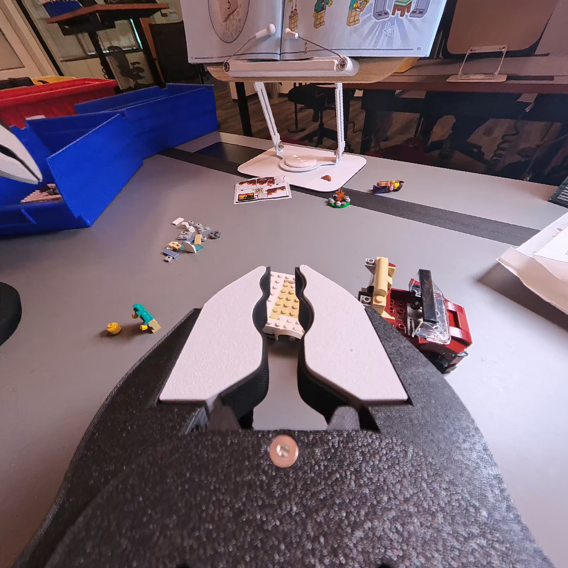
In this image, which is closer: pixel (372, 138) or pixel (515, 351)?
pixel (515, 351)
Pixel (298, 93) is how far from the camera, in centimeters? Number only.
211.1
For the log: distance between pixel (259, 174) and pixel (515, 351), in centimeters? Number only.
45.0
Let me know the depth of pixel (5, 143). In centimeters, please. Number only.
26.2
Pixel (70, 391) is how far from pixel (372, 138), in centimeters? Number only.
215.7
Camera-to-pixel (561, 248) range, in centimeters? Number only.
21.7
Is pixel (259, 174) at a shallower depth than pixel (70, 391)?
Nope
